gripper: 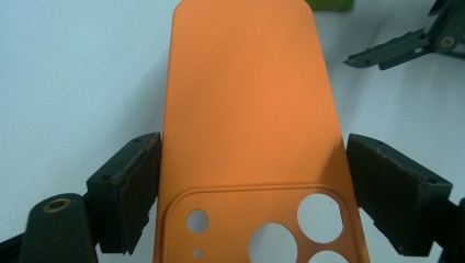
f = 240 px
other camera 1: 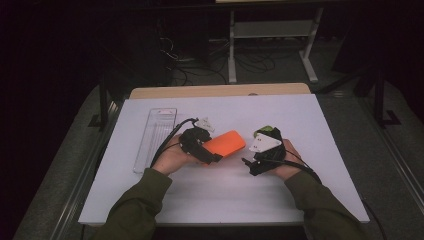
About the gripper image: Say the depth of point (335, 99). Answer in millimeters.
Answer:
About 190 mm.
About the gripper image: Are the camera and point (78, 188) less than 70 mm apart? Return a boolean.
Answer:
False
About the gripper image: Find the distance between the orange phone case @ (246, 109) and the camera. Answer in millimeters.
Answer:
About 86 mm.
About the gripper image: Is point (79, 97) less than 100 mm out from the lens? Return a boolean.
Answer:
False
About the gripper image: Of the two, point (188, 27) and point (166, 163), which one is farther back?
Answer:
Point (188, 27).
